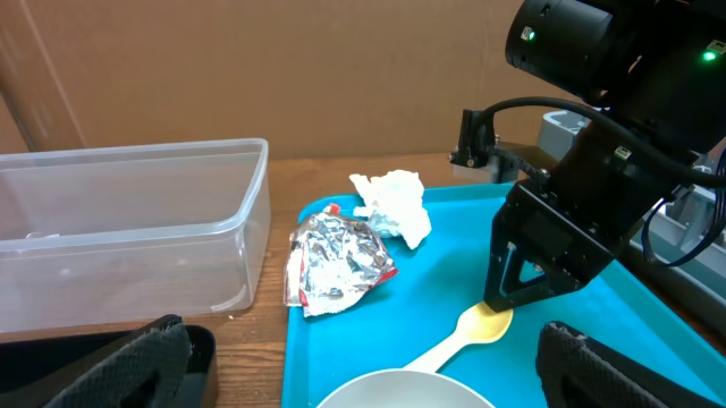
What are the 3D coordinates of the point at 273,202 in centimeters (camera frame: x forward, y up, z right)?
(49.2, 0.4, -12.1)

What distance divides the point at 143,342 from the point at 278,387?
0.21 meters

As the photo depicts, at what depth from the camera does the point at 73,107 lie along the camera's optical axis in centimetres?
57.8

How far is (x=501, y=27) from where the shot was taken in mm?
524

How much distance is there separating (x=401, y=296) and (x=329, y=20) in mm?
399

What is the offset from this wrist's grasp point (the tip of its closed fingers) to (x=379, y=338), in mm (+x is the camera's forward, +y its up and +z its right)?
(196, -72, 12)

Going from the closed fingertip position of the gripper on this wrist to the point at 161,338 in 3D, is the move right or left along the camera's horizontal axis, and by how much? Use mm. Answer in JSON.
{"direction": "left", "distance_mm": 45}

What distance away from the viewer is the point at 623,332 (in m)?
0.29

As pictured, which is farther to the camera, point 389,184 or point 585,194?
point 389,184

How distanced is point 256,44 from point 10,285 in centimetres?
40.7

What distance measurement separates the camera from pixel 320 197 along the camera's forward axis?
0.50 metres

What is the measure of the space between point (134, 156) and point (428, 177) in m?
0.37

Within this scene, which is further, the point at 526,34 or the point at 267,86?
the point at 267,86

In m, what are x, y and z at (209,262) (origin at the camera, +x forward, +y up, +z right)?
(0.283, -0.044, -0.120)

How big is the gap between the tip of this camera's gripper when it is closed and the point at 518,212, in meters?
0.17

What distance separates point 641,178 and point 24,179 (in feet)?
1.84

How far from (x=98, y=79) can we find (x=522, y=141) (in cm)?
68.2

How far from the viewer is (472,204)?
466mm

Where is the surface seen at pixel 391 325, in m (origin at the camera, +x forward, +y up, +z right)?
(0.302, -0.099, 0.022)

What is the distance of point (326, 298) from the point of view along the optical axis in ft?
1.00

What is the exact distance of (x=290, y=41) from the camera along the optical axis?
1.742 feet

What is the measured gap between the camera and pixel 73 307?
0.964 ft

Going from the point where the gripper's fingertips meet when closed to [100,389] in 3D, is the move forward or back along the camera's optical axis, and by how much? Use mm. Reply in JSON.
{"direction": "back", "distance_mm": 31}

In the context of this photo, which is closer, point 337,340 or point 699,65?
point 699,65

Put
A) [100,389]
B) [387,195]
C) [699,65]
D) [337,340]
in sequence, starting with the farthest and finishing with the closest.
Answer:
[387,195] → [337,340] → [699,65] → [100,389]

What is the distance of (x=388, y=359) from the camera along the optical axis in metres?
0.27

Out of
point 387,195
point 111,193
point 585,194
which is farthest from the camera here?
point 111,193
